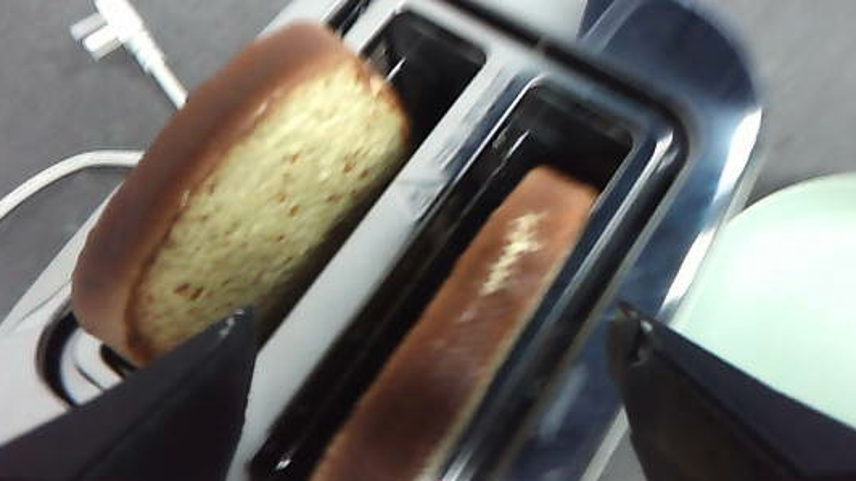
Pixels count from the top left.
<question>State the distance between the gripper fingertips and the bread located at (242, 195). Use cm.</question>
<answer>Around 8.7 cm</answer>
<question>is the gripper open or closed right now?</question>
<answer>it's open</answer>
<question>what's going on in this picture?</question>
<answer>a gripper is held over a shiny toaster with two slices of bread in its slots, with a pale green round item and a white cord nearby on a grey surface.</answer>
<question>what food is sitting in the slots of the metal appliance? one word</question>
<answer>bread</answer>
